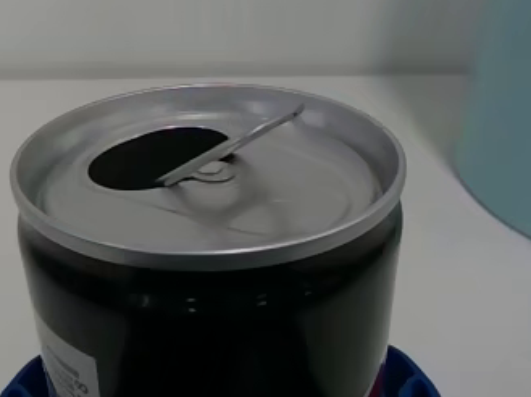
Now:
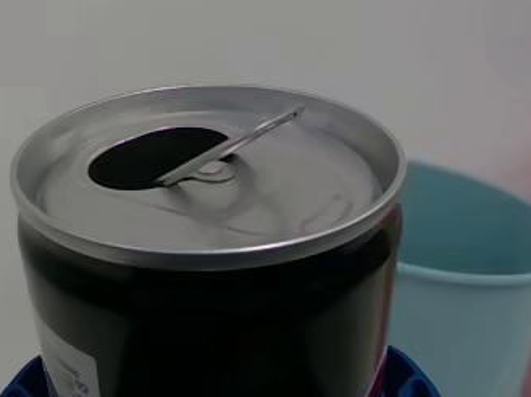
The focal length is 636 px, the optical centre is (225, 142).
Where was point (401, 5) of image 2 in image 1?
out of view
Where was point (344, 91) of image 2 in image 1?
out of view
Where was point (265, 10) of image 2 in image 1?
out of view
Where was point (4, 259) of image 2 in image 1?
out of view
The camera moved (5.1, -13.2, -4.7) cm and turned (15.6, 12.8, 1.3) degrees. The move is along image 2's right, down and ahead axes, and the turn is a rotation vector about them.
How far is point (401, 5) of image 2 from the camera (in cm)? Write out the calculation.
Same point in image 1: out of view, so can't triangulate
Estimated depth ≈ 45.0 cm
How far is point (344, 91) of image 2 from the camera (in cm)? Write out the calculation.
Same point in image 1: out of view, so can't triangulate
Estimated depth ≈ 45.6 cm
